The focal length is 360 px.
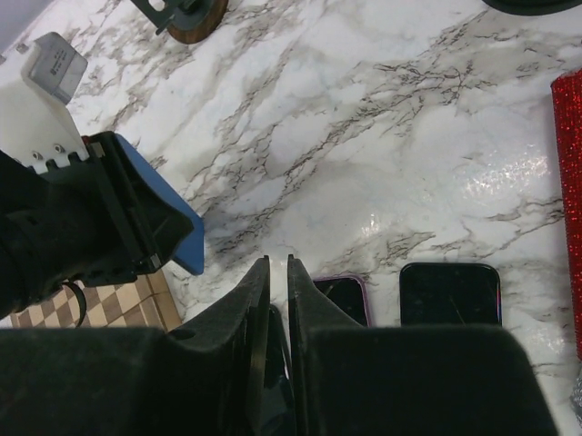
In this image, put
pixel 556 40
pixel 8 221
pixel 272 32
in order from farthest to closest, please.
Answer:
1. pixel 272 32
2. pixel 556 40
3. pixel 8 221

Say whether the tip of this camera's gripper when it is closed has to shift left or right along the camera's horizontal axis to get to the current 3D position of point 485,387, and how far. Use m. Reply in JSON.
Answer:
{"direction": "right", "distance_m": 0.023}

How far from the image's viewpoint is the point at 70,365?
3.2 cm

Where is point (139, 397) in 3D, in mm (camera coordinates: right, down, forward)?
(-17, 19, 39)

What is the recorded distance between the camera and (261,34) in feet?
1.209

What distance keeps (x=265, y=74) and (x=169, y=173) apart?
0.529ft

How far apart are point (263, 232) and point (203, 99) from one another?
0.557ft

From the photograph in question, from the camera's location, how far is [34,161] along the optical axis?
0.714ft

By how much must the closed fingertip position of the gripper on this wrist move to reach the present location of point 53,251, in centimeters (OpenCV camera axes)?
(-12.3, -0.3, 4.1)

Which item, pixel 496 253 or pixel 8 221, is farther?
pixel 496 253

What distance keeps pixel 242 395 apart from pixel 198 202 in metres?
0.329

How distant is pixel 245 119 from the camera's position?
37.4 cm

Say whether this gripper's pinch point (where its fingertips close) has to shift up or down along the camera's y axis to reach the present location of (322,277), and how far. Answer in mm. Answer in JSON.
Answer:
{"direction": "down", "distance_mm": 33}

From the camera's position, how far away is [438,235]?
11.17 inches

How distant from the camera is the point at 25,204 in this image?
18.5cm

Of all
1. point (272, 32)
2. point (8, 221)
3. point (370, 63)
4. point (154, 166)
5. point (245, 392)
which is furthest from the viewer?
point (154, 166)

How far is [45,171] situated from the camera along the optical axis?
0.718 ft

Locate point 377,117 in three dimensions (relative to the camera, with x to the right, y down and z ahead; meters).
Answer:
(0.073, -0.089, 0.310)

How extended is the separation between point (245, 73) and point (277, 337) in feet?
0.889

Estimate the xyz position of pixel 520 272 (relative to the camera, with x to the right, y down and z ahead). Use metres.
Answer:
(0.165, 0.039, 0.257)

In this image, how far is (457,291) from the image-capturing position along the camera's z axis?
0.879 ft

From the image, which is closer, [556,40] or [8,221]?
[8,221]

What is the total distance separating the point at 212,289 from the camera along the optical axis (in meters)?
0.385

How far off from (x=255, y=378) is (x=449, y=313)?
0.672 ft

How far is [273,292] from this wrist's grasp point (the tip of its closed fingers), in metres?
0.209

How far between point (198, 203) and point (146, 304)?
0.127 metres

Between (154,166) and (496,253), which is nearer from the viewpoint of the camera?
(496,253)
